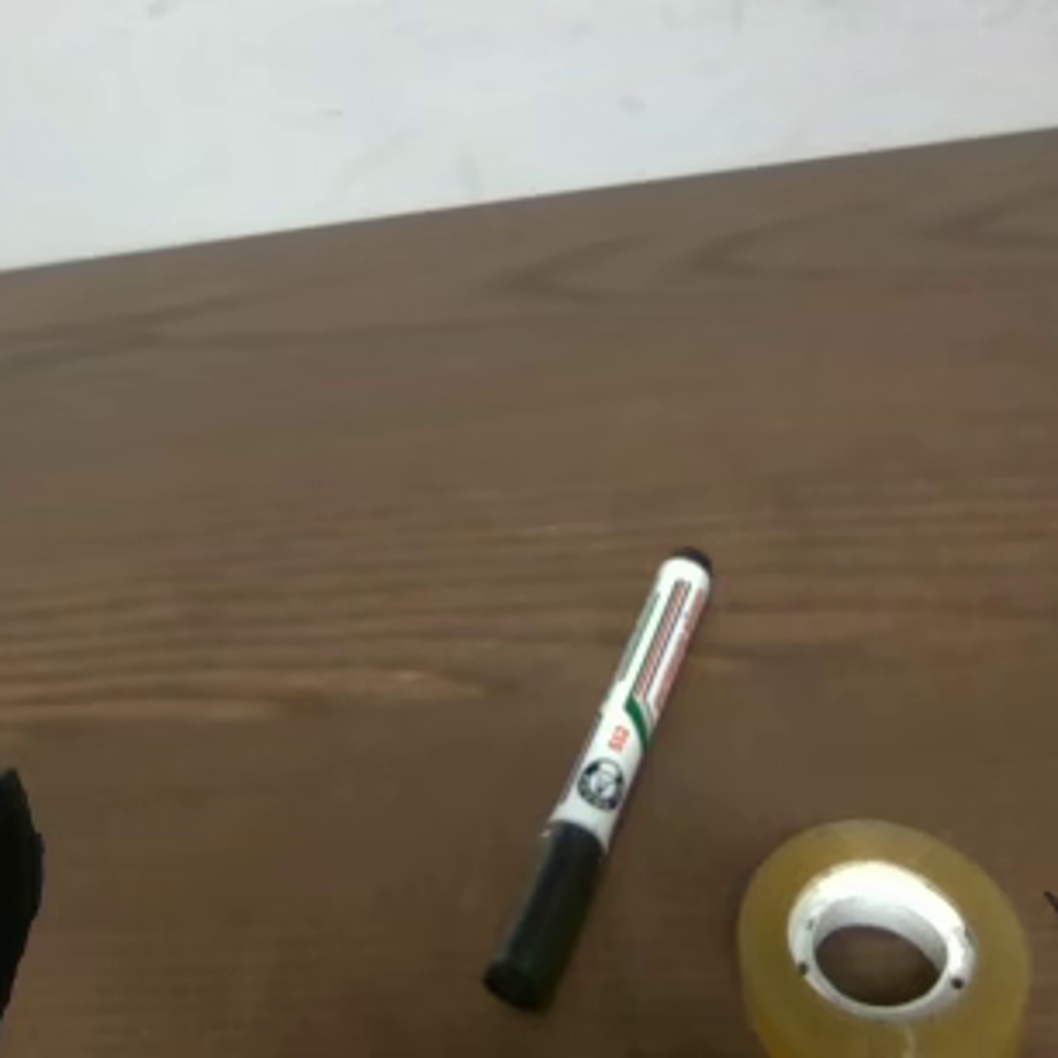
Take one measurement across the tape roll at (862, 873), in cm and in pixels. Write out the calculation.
True size ≈ 5.5 cm
Edges: (738, 938), (1025, 938)
Apparent size = 1025 - 738 = 287 px
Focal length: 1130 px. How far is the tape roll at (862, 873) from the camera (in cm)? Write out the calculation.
Depth = focal length × true size / apparent size = 1130 × 5.5 / 287 = 21.7 cm
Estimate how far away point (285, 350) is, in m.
0.504
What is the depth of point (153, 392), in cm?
49.2
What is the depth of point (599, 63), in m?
0.563
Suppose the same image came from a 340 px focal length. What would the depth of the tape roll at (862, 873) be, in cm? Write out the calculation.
Depth = focal length × true size / apparent size = 340 × 5.5 / 287 = 6.5 cm
